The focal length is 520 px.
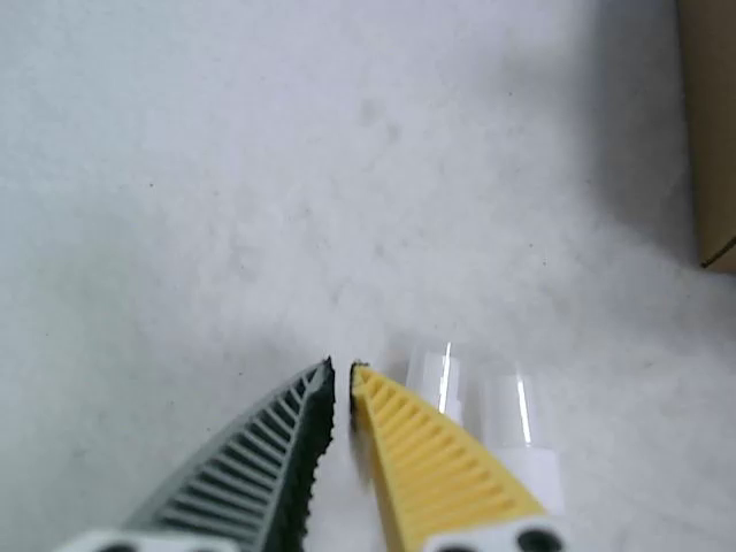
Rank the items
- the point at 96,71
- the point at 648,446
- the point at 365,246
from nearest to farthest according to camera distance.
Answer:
the point at 648,446
the point at 365,246
the point at 96,71

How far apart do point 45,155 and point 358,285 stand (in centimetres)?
14.8

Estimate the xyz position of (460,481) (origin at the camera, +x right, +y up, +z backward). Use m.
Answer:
(0.016, -0.036, -0.091)

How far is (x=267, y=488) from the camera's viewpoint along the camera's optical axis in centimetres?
8.9

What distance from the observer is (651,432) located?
0.526ft

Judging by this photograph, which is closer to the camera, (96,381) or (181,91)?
(96,381)

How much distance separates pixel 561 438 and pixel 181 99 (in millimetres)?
202

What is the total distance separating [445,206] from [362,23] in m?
0.099

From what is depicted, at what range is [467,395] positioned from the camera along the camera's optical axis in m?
0.168

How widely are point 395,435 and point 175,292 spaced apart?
0.121 m

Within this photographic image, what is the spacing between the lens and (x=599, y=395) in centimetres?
16.6

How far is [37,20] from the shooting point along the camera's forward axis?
0.252 meters

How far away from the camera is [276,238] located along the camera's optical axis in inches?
7.81

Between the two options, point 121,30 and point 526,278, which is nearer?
point 526,278

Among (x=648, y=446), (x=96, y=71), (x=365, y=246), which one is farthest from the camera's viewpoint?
(x=96, y=71)

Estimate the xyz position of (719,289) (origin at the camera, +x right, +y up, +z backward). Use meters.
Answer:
(0.118, -0.004, -0.176)

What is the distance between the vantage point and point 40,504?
169mm

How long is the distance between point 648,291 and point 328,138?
0.437 feet

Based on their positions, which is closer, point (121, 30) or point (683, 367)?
point (683, 367)

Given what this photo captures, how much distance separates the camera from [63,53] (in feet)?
0.788

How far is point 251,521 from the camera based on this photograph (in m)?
0.080

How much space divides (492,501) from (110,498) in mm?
136

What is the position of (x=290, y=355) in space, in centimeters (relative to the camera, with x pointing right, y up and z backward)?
(-2.7, -2.7, -18.0)
